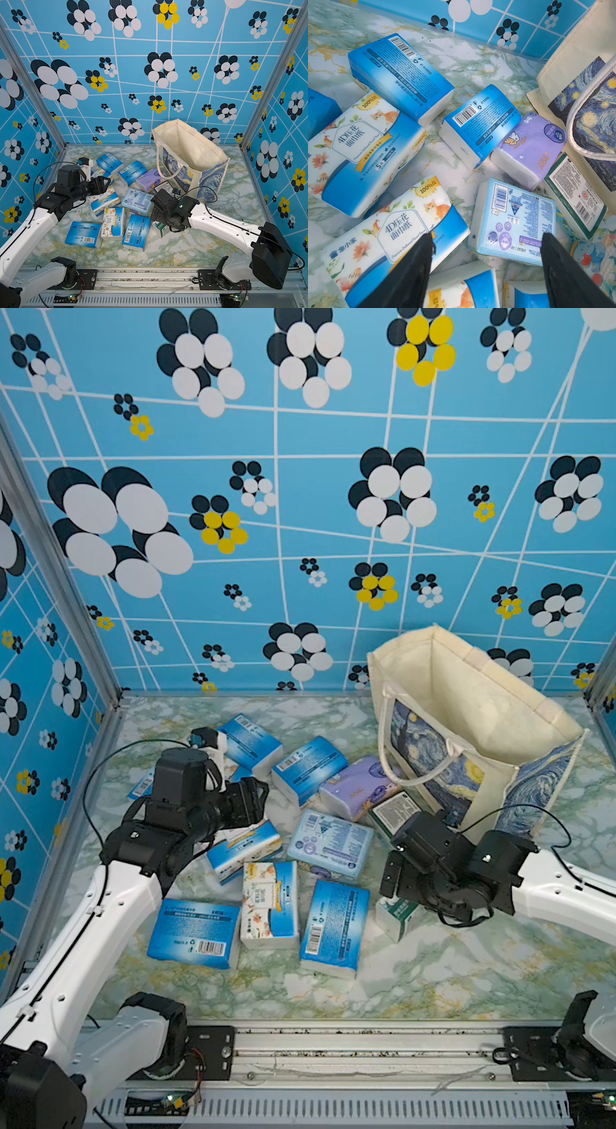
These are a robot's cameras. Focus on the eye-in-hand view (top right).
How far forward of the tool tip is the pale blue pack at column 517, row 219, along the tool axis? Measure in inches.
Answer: 5.2
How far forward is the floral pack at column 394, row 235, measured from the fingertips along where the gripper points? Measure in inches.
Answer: 2.6
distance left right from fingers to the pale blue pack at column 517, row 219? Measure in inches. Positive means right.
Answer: 2.1
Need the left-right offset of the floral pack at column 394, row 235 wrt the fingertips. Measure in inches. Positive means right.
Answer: -3.9
